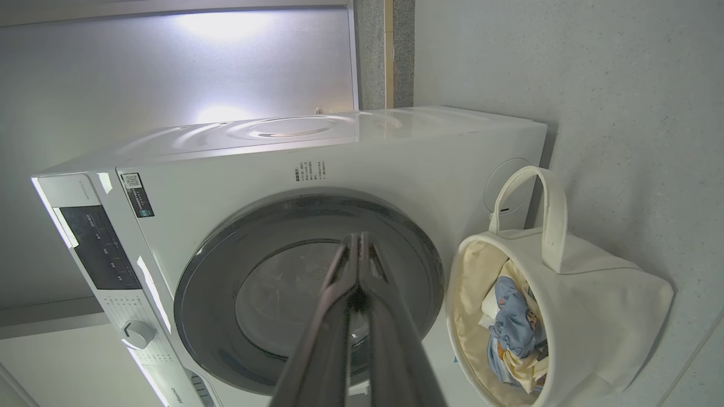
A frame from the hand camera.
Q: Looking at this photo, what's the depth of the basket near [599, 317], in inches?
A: Roughly 12 in from the viewpoint.
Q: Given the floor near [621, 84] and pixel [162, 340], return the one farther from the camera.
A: Probably pixel [162, 340].
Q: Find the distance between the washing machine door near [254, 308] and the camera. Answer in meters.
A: Roughly 0.51 m.
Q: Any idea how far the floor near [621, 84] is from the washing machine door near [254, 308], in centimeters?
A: Just about 70 cm.
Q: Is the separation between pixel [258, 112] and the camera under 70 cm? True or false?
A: False.
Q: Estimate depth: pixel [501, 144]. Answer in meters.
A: Its depth is about 0.45 m.
